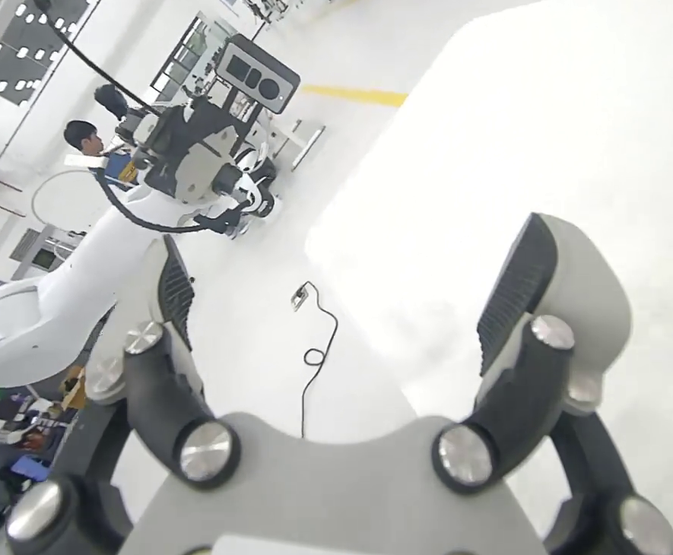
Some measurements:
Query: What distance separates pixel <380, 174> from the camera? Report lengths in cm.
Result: 61.0 centimetres.
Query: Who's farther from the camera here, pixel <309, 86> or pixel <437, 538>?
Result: Pixel <309, 86>.
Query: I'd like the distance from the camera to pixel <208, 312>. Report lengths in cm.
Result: 293.0 centimetres.
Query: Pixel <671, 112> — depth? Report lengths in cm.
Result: 29.2 centimetres.
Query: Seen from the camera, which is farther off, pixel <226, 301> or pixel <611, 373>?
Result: Pixel <226, 301>.
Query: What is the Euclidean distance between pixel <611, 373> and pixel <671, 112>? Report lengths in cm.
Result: 24.8 centimetres.
